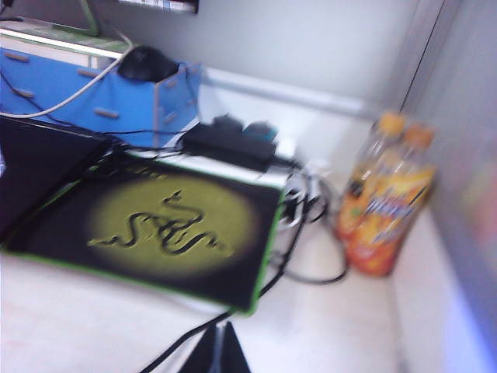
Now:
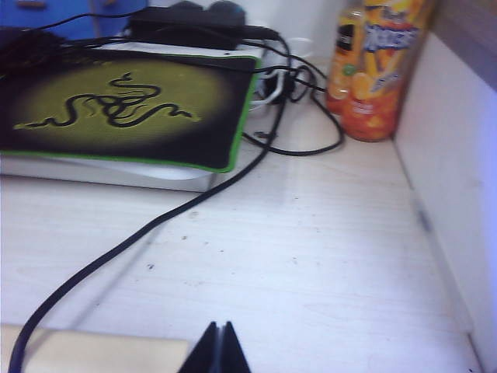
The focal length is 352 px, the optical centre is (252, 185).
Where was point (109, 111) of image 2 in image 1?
[161, 234]
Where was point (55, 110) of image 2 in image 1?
[120, 228]
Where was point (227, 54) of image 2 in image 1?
[258, 177]
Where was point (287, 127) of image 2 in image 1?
[300, 250]
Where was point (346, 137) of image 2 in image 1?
[350, 267]
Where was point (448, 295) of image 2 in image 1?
out of view
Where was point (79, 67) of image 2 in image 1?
[139, 180]
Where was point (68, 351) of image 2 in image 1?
out of view
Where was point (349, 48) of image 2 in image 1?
[359, 197]
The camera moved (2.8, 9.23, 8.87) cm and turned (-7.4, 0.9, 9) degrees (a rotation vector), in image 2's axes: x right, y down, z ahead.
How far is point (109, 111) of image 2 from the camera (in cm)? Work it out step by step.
Same point in image 1: (161, 234)
Lens distortion: small
Without the rotation = (161, 234) rotated by (7.4, -0.9, -9) degrees = (161, 202)
Parallax in y = 202 − 111 = 91 px
Pixels from centre = 202 − 185 = 17 px
Depth = (focal length × move down − pixels from centre × move ahead) ÷ parallax = (352 × 9.23 − 17 × 8.87) ÷ 91 = (3248.96 − 150.79) ÷ 91 = 3098.17 ÷ 91 = 34.0 cm
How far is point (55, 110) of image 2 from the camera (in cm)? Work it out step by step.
Same point in image 1: (120, 228)
Lens distortion: small
Without the rotation = (120, 228) rotated by (7.4, -0.9, -9) degrees = (120, 203)
Parallax in y = 203 − 110 = 93 px
Pixels from centre = 203 − 185 = 18 px
Depth = (focal length × move down − pixels from centre × move ahead) ÷ parallax = (352 × 9.23 − 18 × 8.87) ÷ 93 = (3248.96 − 159.66) ÷ 93 = 3089.3 ÷ 93 = 33.2 cm
